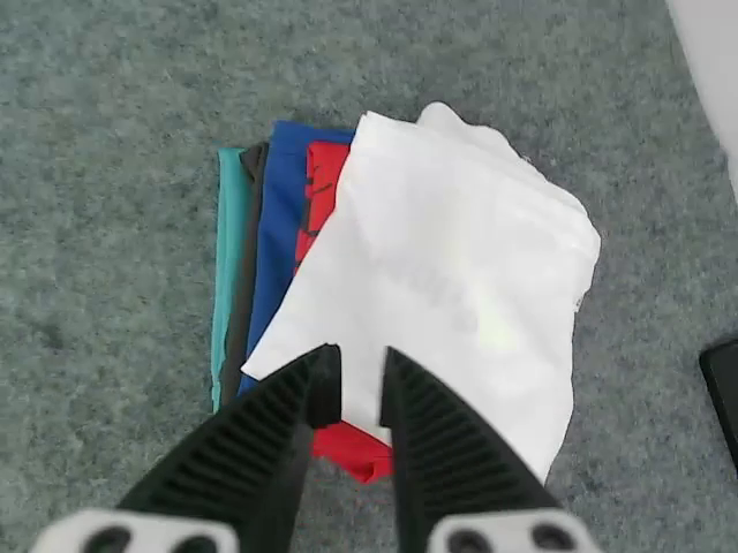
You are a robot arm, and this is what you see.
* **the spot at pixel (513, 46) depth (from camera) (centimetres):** 39.2
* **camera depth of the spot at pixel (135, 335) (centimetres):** 30.5
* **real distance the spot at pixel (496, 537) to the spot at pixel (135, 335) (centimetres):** 28.3
